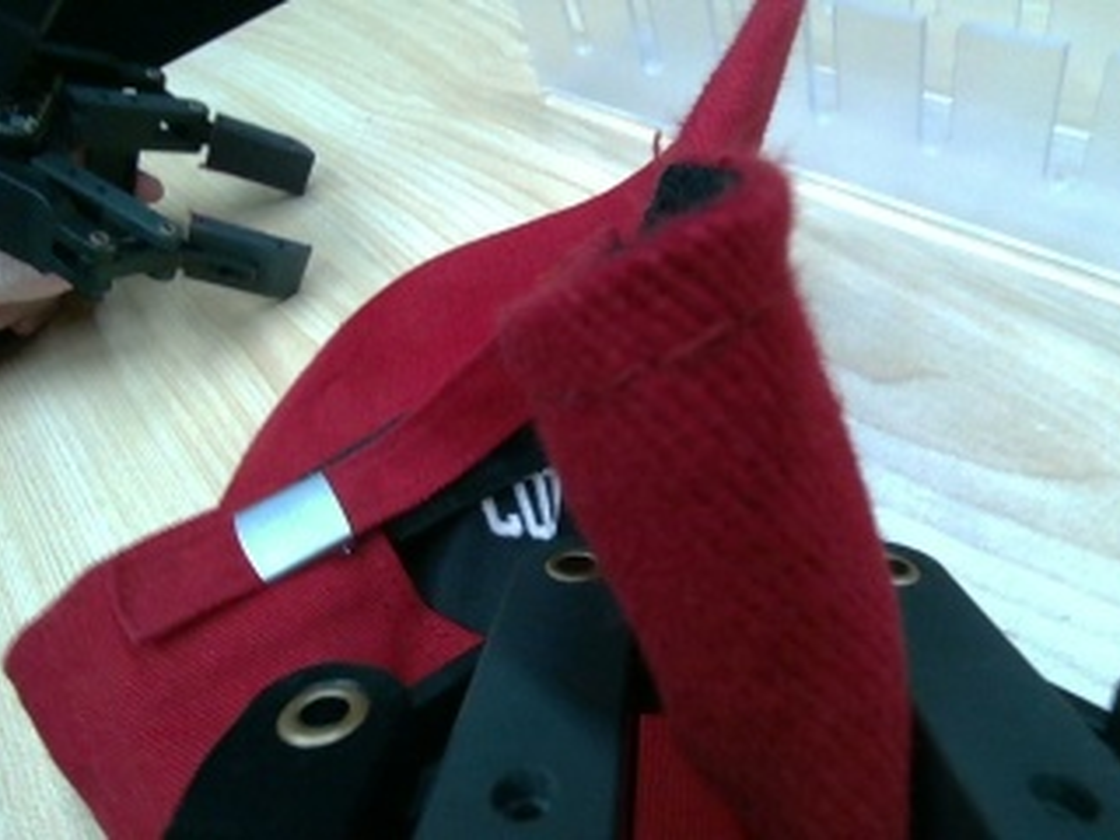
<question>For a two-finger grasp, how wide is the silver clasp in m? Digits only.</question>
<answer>0.027</answer>
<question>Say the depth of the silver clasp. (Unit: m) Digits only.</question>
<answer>0.189</answer>
